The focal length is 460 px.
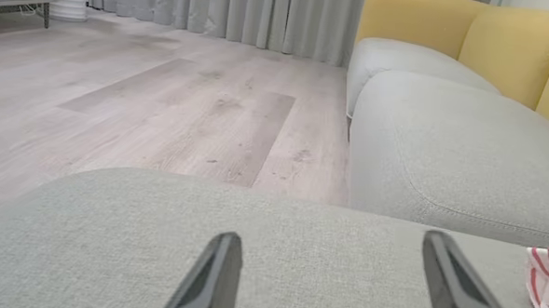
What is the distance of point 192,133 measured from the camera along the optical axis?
1.617 m

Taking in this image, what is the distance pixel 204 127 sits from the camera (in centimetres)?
169.5

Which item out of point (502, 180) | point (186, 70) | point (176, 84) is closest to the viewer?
point (502, 180)

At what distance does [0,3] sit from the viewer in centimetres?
231.8

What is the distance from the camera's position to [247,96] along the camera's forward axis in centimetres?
221.5

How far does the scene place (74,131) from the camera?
1.444m

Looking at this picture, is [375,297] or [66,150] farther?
[66,150]

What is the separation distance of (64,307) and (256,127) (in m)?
1.569

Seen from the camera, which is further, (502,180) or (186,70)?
(186,70)

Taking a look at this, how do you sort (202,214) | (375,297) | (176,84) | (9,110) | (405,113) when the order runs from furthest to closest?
(176,84), (9,110), (405,113), (202,214), (375,297)

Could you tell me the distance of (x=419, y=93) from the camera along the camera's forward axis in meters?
1.151

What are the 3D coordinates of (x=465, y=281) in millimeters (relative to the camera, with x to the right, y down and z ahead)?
(37, 25, 83)

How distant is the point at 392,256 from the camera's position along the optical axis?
0.343 metres

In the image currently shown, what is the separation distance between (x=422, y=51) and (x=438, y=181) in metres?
1.786

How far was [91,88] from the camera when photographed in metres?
1.861

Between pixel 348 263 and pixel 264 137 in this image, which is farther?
pixel 264 137

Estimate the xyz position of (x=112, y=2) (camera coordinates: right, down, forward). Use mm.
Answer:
(-1191, -1116, 3698)

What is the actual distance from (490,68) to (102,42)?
6.660 feet

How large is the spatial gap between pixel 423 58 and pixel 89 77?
1416mm

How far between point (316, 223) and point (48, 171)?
98.1 centimetres

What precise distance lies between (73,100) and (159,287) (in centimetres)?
157.5

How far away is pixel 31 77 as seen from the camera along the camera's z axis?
6.116 feet

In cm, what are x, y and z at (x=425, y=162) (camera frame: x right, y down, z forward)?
(23.4, 1.2, 69.2)
